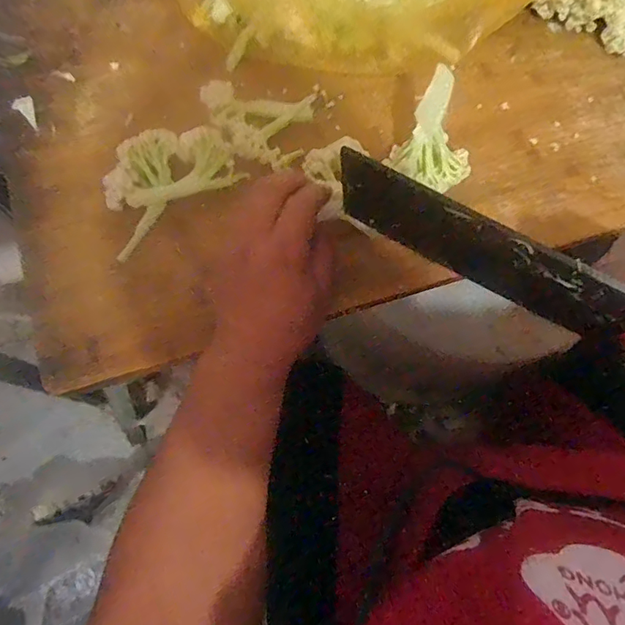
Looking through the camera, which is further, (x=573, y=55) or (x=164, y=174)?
(x=573, y=55)

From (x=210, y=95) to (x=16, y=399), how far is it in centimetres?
34.7

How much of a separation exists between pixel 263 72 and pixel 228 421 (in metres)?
0.320

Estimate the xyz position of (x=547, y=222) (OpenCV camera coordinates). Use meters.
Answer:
(0.203, -0.078, 0.425)

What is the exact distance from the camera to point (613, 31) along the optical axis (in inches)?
18.77

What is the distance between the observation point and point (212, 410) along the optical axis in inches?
14.07

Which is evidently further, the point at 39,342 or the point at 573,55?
the point at 573,55

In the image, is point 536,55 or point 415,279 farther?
point 536,55

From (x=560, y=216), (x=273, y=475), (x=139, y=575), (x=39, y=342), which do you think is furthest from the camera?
(x=560, y=216)

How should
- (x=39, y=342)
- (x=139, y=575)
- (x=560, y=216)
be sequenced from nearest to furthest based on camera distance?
(x=139, y=575) < (x=39, y=342) < (x=560, y=216)

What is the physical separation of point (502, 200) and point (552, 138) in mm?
89

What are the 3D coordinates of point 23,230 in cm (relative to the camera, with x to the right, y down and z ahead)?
(-24.3, -6.8, 41.3)

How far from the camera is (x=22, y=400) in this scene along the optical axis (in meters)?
0.487

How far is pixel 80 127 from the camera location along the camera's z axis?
44.4 cm

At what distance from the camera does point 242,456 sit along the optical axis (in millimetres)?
348

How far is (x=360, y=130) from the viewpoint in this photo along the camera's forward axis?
45.3 cm

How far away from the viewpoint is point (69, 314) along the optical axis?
0.396 m

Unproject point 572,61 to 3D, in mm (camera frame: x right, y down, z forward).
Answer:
(258, -249, 487)

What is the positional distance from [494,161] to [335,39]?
0.597 ft

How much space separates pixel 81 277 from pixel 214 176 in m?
0.138

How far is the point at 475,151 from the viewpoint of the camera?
1.462 feet

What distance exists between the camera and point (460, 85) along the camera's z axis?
1.546 ft
